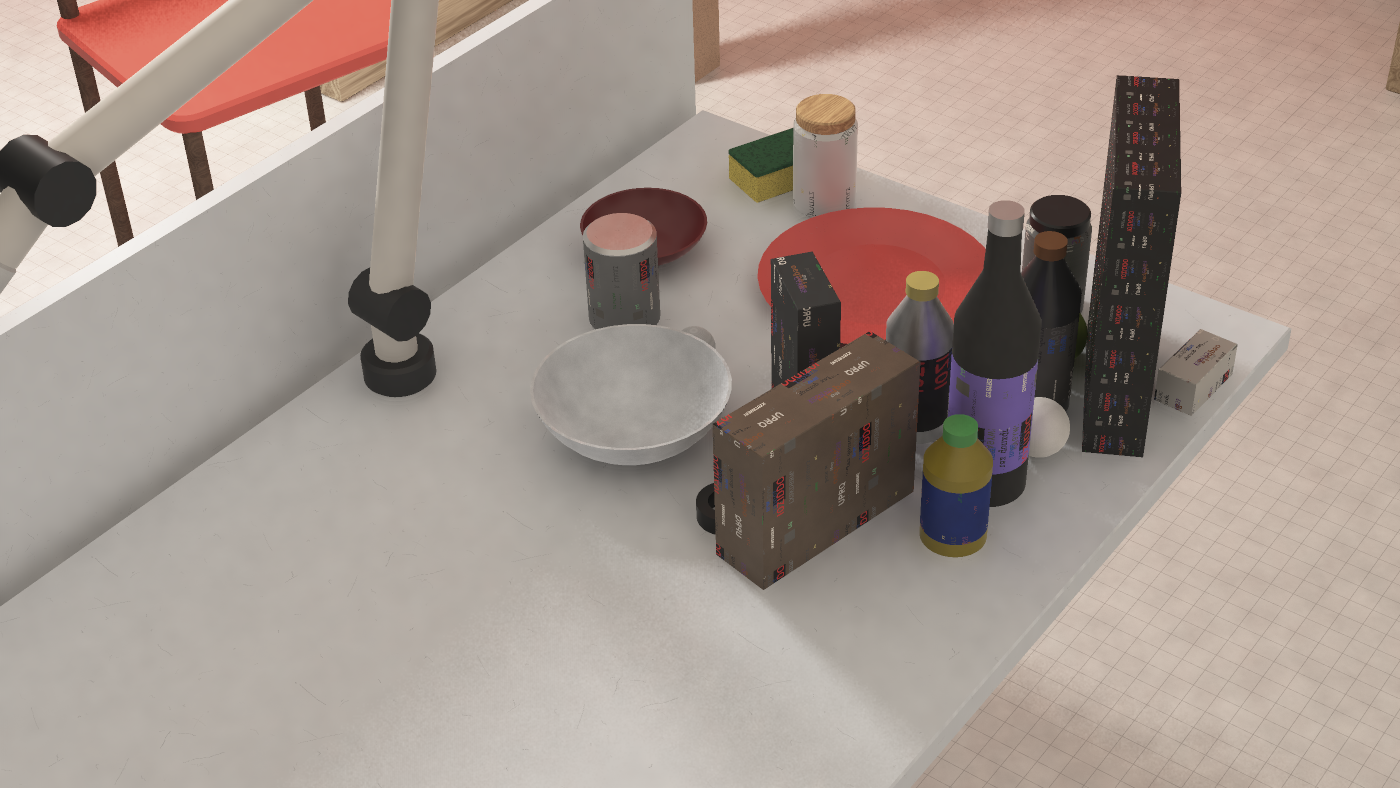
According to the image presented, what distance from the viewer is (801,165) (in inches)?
86.86

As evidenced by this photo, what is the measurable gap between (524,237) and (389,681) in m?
0.661

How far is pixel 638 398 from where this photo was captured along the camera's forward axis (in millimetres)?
1999

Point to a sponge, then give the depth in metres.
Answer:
(763, 166), 2.257 metres

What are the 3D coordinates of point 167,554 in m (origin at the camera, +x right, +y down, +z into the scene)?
(-0.483, 0.146, 1.850)

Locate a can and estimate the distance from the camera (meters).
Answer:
[621,271], 2.026 meters

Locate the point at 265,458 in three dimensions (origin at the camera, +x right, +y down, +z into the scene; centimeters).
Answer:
(-41.6, 6.2, 195.1)

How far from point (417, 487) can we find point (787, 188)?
60.7 centimetres

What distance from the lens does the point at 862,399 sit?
69.21 inches

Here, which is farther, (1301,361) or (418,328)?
(1301,361)

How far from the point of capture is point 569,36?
2.200 metres

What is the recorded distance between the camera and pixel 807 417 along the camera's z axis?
5.695 ft

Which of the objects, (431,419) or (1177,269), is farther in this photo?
(1177,269)

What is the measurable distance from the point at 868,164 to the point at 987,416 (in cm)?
182.9

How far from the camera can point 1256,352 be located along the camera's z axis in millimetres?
2038

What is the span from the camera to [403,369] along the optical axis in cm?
199.8

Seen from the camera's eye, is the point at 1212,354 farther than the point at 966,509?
Yes

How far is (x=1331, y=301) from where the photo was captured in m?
3.234

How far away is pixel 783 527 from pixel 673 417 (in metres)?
0.249
